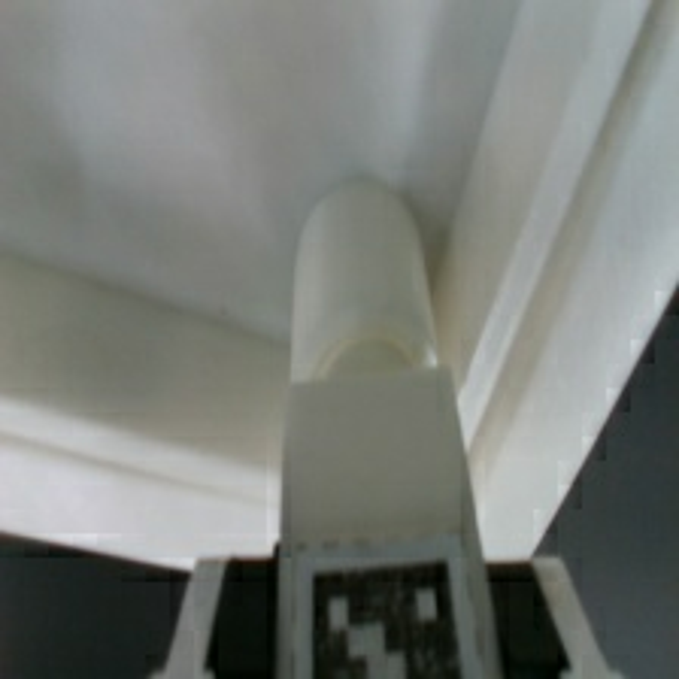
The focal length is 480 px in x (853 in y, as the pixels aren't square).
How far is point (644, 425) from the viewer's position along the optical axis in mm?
154

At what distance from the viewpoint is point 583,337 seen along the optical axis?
0.321ft

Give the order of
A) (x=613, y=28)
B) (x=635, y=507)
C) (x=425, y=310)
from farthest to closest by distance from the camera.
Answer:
(x=635, y=507) > (x=425, y=310) > (x=613, y=28)

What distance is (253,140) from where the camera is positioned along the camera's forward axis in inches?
4.28

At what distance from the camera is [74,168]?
0.111 m

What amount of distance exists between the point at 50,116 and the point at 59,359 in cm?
3.1

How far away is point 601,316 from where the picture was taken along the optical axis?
96mm

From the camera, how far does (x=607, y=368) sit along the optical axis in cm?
10.1

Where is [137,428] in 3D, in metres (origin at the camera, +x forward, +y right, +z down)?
(0.110, -0.047, 0.012)

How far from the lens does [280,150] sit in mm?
110

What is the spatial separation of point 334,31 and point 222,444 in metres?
0.059

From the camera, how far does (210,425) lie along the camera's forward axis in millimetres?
116

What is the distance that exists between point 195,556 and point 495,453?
0.251ft

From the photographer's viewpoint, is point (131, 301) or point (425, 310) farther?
point (131, 301)

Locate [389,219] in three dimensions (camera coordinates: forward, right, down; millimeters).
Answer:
(107, 10, -14)

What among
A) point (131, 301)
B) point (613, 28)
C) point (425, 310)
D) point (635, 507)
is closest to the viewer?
point (613, 28)

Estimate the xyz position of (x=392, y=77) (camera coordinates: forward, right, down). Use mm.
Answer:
(103, 10, -31)

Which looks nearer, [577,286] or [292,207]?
[577,286]

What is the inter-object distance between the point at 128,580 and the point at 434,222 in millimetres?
141

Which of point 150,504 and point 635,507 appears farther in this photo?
point 635,507

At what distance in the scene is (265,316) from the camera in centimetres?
12.8

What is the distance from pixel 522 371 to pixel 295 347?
4.8 cm

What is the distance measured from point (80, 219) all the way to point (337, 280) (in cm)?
6.5
